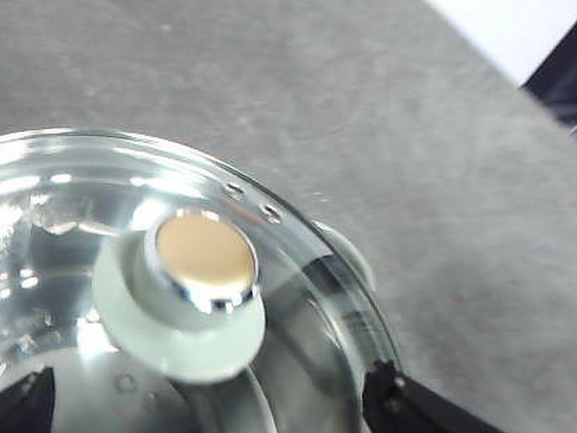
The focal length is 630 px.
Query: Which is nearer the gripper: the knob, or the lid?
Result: I'd say the knob.
